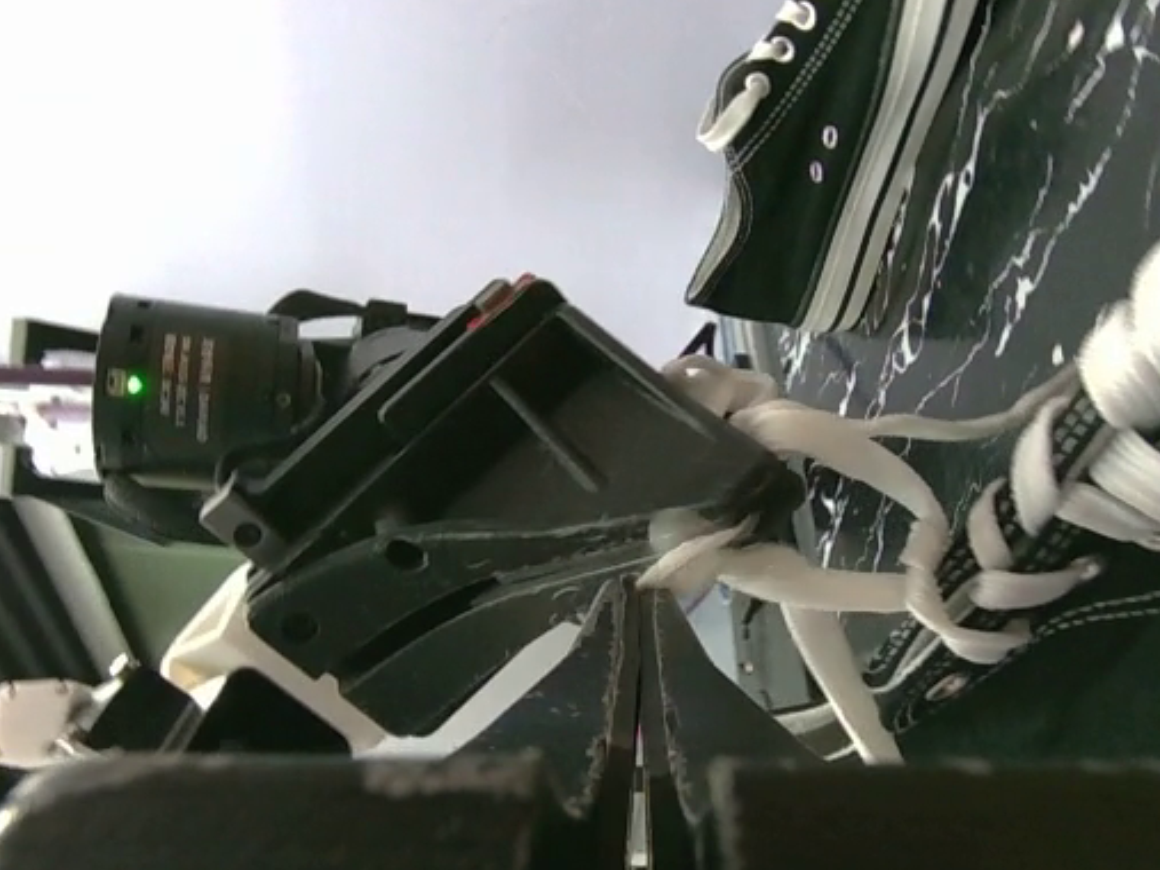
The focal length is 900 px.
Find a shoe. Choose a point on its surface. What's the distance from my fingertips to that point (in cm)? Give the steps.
Where the fingertips would meet: pixel (638, 600), depth ≈ 14.9 cm
Shoe: pixel (820, 113), depth ≈ 35.1 cm
Ahead = object depth - fingertip depth = 35.1 - 14.9 = 20.2 cm
Right of the fingertips ≈ 6.9 cm
Down from the fingertips ≈ -16.5 cm
Straight-line distance = √(ahead² + right² + down²) = √(20.2² + 6.9² + (-16.5)²) = 27.0 cm
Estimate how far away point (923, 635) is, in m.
0.15
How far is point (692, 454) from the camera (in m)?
0.16
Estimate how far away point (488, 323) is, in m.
0.19
